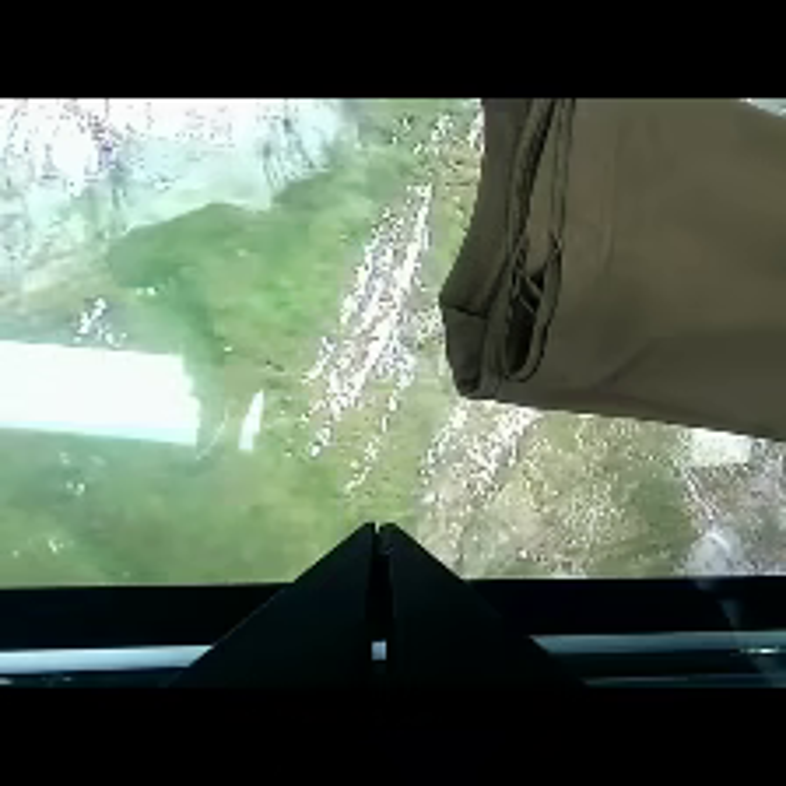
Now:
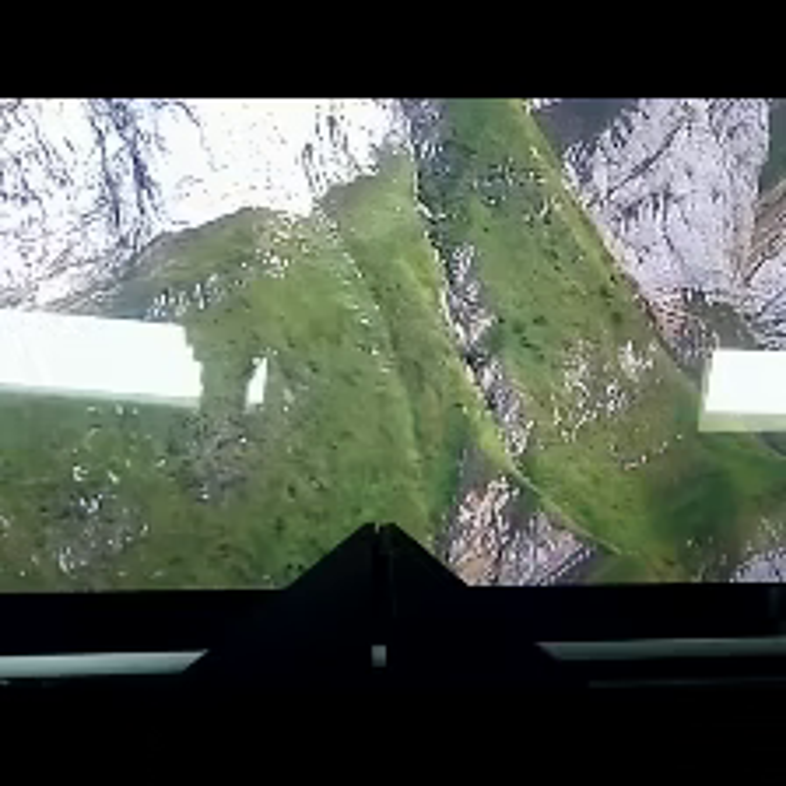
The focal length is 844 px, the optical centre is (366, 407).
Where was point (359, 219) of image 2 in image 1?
[318, 213]
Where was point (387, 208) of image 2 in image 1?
[343, 203]
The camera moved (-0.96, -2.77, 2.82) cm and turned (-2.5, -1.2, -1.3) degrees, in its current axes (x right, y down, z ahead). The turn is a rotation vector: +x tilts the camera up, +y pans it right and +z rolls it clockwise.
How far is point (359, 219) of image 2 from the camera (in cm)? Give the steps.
In image 1: (318, 213)
Lens distortion: small
With the camera's turn undone = (318, 213) rotated by (2.5, 1.2, 1.3) degrees = (340, 173)
Disparity in y = 173 - 219 = -46 px
Pixels from centre = 173 - 407 = -234 px
Depth = (focal length × move down - pixels from centre × move ahead) / disparity = (844 × (-2.77) - (-234) × 2.82) / (-46) = (-2337.88 - (-659.88)) / (-46) = -1678 / (-46) = 36.5 cm
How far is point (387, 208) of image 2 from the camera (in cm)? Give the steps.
In image 1: (343, 203)
Lens distortion: small
With the camera's turn undone = (343, 203) rotated by (2.5, 1.2, 1.3) degrees = (366, 163)
Disparity in y = 163 - 208 = -45 px
Pixels from centre = 163 - 407 = -244 px
Depth = (focal length × move down - pixels from centre × move ahead) / disparity = (844 × (-2.77) - (-244) × 2.82) / (-45) = (-2337.88 - (-688.08)) / (-45) = -1649.8 / (-45) = 36.7 cm
